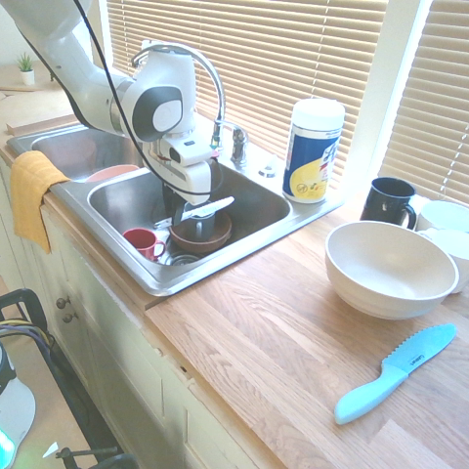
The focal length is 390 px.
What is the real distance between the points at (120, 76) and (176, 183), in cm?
21.6
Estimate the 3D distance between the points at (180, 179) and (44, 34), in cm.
34.3
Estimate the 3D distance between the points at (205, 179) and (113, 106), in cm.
20.4
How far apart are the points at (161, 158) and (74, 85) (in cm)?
20.2
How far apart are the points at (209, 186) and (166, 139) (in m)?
0.114
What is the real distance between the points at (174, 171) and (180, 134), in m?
0.080
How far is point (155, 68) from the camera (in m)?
0.598
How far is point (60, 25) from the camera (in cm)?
42.6
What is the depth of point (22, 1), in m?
0.393
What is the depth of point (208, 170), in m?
0.692
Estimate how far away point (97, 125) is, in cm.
63.9
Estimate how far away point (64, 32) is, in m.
0.444
